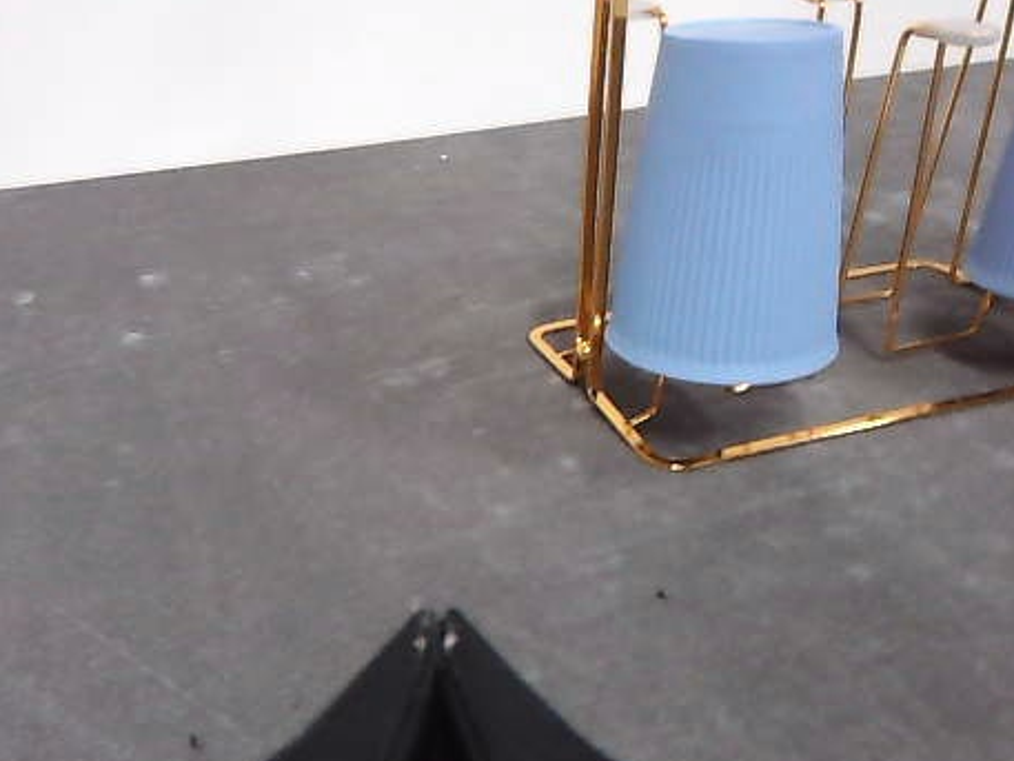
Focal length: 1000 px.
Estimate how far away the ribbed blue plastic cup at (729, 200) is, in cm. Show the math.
Actual span ≈ 6.6 cm
Edges: (630, 198), (838, 203)
Span in the image = √((838 − 630)² + (203 − 198)²) = 208 px
Distance = focal length × actual span ÷ span in the image = 1000 × 6.6 ÷ 208 = 31.7 cm
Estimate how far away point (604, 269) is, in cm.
39.7
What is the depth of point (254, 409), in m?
0.417
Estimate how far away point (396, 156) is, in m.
0.713
